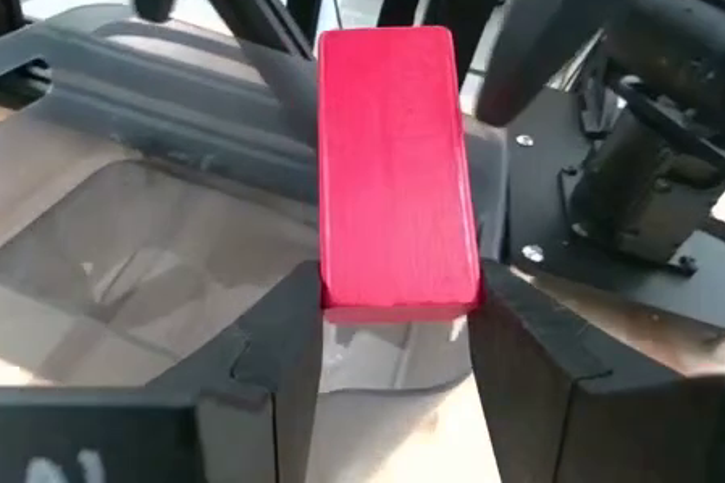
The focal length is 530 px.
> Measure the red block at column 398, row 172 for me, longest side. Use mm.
60 millimetres.
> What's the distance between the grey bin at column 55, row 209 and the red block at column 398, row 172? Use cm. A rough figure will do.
20 centimetres.
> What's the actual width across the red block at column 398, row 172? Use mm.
28 millimetres.
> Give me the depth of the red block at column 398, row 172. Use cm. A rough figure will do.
10 centimetres.
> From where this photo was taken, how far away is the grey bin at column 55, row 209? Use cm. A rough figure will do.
24 centimetres.
